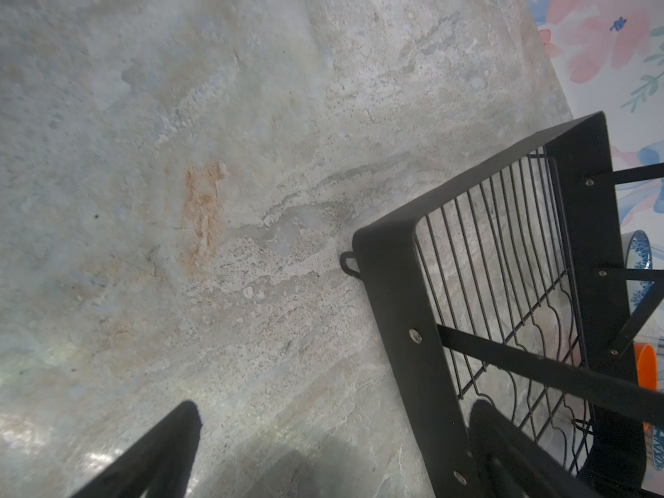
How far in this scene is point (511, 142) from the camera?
0.305m

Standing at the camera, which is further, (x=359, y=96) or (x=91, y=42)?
(x=359, y=96)

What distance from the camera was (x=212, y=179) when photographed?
0.152 m

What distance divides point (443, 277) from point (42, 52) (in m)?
0.273

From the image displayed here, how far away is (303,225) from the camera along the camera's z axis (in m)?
0.179

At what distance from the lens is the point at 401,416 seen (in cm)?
22.1

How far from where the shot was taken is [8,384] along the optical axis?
11.3 centimetres

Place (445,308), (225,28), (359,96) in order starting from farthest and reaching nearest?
(445,308)
(359,96)
(225,28)

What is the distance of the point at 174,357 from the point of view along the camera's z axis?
142 mm

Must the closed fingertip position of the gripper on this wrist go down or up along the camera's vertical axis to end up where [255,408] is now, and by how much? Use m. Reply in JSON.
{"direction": "down", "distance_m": 0.035}

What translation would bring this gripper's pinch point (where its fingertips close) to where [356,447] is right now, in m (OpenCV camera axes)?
(0.018, 0.082, 0.106)

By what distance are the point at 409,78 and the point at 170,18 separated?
0.168 metres

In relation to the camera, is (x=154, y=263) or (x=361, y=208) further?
(x=361, y=208)

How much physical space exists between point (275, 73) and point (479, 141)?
0.208 metres

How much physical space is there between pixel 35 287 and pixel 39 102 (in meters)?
0.072

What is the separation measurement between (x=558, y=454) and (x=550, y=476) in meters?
0.445

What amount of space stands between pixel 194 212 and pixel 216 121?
0.048 meters

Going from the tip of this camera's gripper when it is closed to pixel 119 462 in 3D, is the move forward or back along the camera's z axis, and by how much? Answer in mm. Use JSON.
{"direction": "back", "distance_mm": 26}

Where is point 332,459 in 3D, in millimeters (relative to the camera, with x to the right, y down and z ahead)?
(0, 136, 188)

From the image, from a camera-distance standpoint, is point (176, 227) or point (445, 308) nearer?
point (176, 227)

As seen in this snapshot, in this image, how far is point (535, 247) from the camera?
33.2 centimetres

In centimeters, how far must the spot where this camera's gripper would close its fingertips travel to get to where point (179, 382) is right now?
9.5

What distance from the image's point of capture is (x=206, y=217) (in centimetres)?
15.1

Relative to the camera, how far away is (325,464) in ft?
0.609

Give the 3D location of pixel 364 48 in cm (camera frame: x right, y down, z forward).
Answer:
(2.4, -13.5, 20.5)

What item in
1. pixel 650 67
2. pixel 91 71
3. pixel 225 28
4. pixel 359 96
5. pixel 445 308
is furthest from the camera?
pixel 650 67

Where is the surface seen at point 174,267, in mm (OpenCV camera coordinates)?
(-80, 9, 143)
